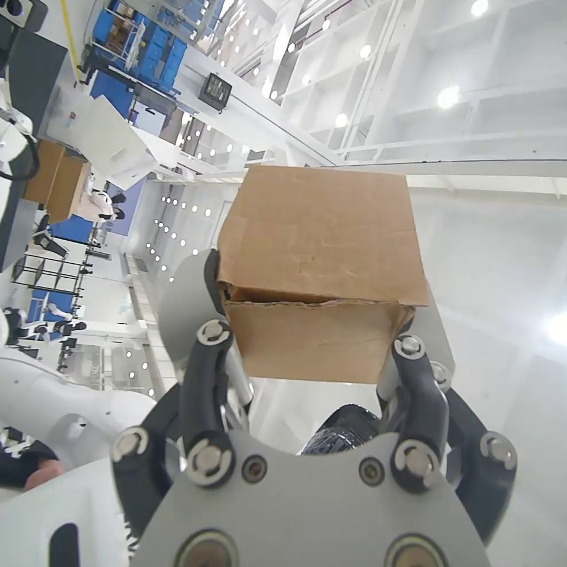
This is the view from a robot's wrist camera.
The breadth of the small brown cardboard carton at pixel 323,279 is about 7.1 centimetres.
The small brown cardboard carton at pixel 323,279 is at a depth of 9.3 centimetres.
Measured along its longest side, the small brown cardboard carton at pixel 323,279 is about 9.9 centimetres.
